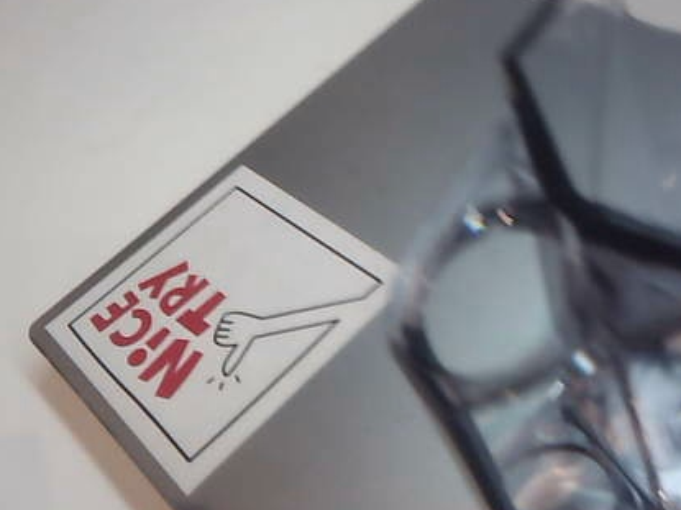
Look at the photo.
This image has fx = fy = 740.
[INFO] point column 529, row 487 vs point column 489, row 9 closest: point column 529, row 487
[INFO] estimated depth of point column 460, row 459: 0.186 metres
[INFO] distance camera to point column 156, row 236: 0.270 metres
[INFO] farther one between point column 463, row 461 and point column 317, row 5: point column 317, row 5
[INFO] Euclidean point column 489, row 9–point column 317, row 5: 0.107 metres
